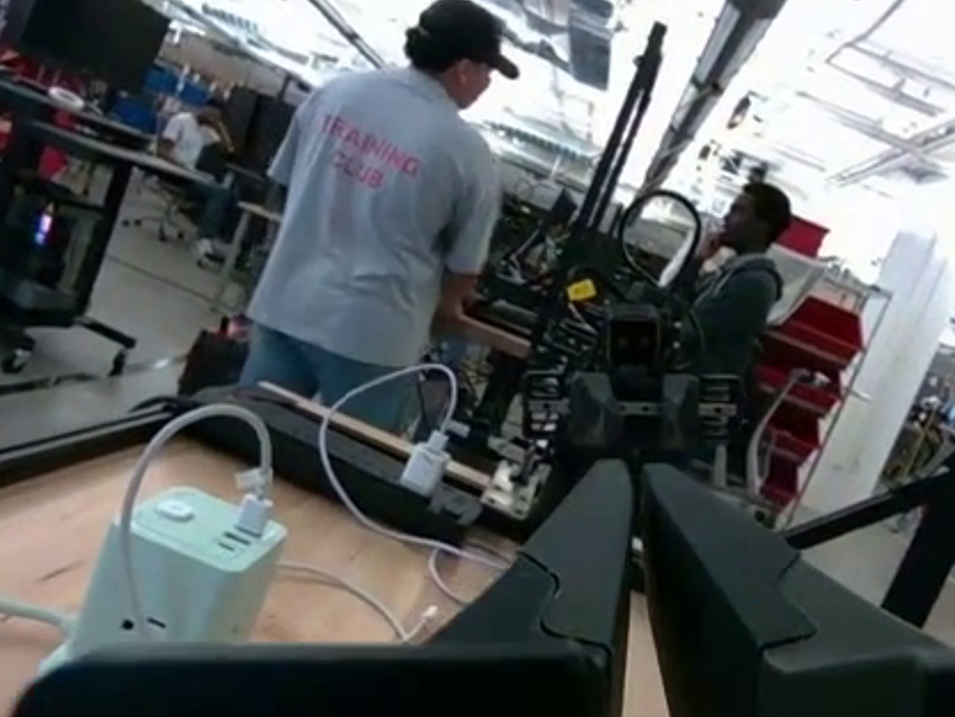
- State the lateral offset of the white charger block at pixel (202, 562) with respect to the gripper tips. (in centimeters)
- Left 17.8 centimeters.
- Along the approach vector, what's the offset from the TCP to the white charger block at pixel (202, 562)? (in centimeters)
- 18.8 centimeters.
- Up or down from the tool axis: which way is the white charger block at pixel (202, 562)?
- Down.
